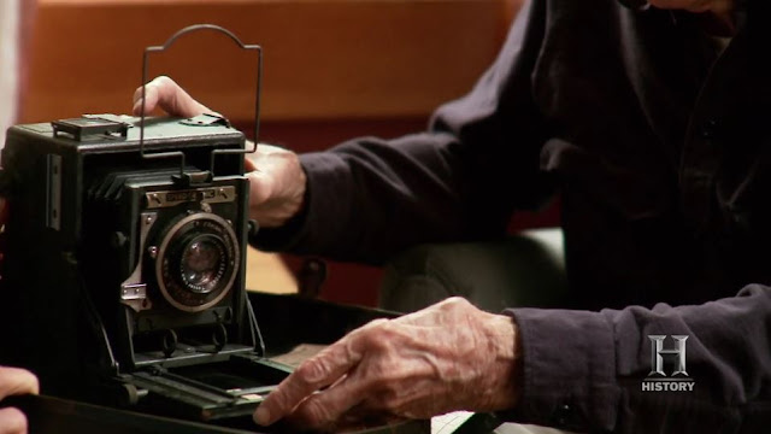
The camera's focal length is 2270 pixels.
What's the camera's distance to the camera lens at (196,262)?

That's 1.39 m.

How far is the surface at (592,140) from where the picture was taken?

It's 1.72 m away.

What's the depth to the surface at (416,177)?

Depth: 1.82 m.

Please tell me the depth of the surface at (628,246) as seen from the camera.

I'd say 1.71 m.

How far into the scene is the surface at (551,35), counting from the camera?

It's about 1.75 m away.

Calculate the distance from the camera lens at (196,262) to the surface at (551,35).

Best guess: 0.46 m.

